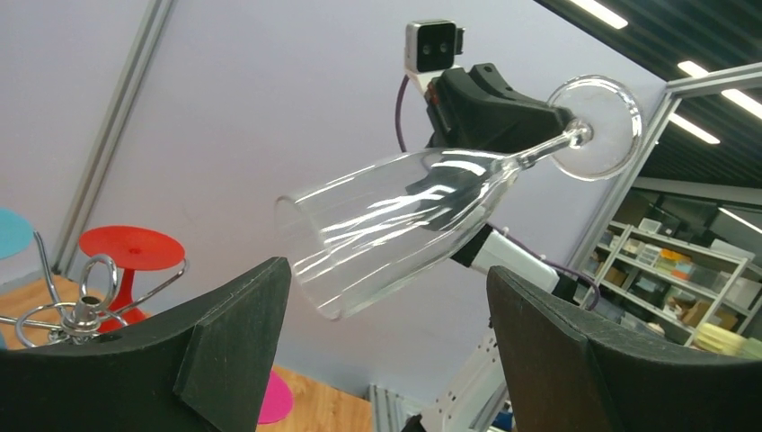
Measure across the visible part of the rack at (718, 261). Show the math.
Real span: about 85.9 cm
Opposite edges: (663, 321), (685, 242)
Span in pixels = sqrt((685 - 663)^2 + (321 - 242)^2) = 82 px
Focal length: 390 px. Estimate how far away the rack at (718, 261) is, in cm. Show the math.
Depth = focal length * real span / span in pixels = 390 * 85.9 / 82 = 408.5 cm
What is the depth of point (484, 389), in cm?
57.6
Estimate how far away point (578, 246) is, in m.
0.890
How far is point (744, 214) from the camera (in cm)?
388.7
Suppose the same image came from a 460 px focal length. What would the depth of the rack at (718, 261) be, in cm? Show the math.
Depth = focal length * real span / span in pixels = 460 * 85.9 / 82 = 481.9 cm
